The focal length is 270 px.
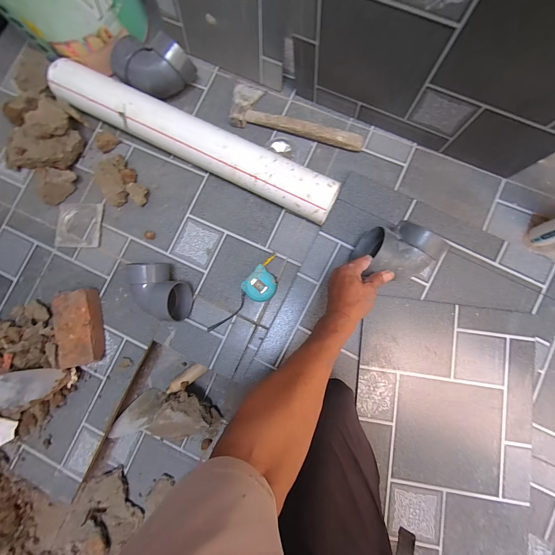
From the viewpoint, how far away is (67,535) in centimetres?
62.9

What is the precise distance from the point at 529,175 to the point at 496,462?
1.894 feet

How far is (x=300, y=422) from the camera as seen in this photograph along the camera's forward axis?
1.083 feet

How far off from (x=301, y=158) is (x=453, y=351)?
0.51 m

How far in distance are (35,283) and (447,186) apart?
94.3 centimetres

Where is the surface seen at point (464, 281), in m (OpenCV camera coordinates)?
(0.376, 0.007, 0.545)

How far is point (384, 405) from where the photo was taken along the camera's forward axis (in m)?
0.53

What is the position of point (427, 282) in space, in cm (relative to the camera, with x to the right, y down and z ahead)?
(30.8, 1.1, 55.5)

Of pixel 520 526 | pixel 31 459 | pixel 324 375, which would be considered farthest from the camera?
pixel 31 459

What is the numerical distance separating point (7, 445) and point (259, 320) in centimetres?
59.1

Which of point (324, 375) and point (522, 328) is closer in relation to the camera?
point (324, 375)

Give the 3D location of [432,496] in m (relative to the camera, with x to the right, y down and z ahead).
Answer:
(0.291, 0.412, 0.509)

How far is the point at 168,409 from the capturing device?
22.30 inches

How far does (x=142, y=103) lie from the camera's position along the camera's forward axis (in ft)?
1.86

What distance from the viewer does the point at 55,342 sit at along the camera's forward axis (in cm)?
55.9

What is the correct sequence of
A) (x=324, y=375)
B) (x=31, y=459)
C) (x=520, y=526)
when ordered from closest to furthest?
(x=324, y=375) < (x=520, y=526) < (x=31, y=459)

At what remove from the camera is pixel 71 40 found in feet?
1.89

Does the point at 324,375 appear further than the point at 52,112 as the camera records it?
No

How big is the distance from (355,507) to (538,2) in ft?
2.10

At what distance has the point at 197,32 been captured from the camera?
2.007 ft

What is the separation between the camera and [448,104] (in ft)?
1.55

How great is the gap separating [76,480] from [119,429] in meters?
0.11

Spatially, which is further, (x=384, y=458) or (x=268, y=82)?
(x=268, y=82)
